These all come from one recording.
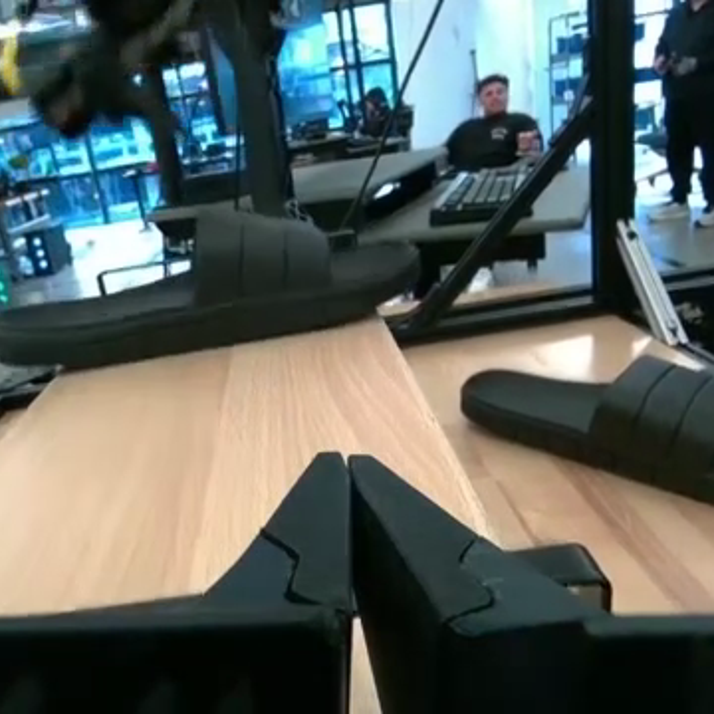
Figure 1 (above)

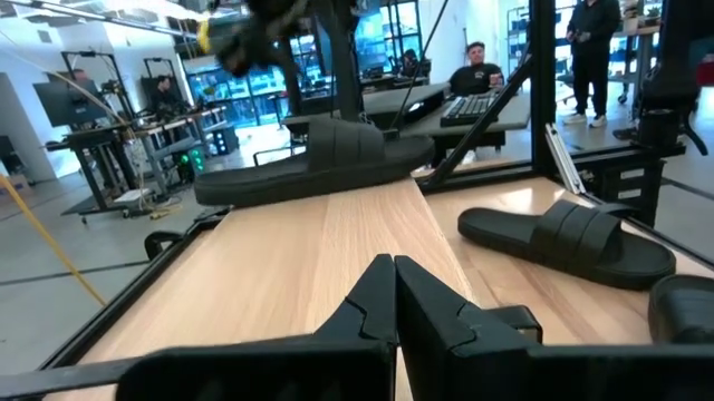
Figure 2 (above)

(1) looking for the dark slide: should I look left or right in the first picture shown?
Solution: right
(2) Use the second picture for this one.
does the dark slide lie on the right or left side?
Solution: right
